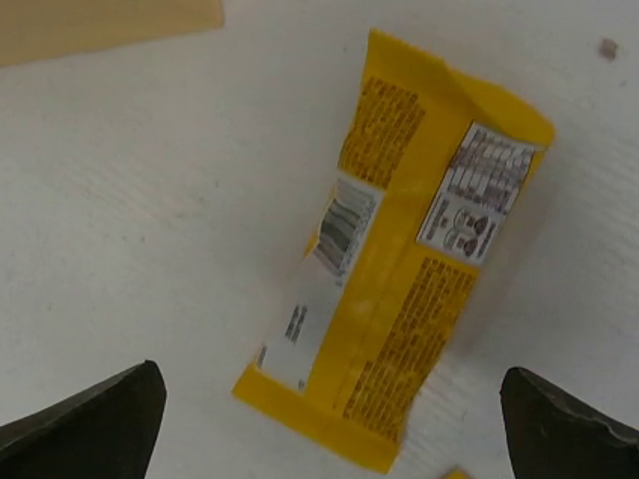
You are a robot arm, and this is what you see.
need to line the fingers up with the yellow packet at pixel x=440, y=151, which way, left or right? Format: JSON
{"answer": "right"}
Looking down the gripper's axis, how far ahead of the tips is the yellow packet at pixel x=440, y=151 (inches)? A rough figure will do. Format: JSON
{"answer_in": 3}
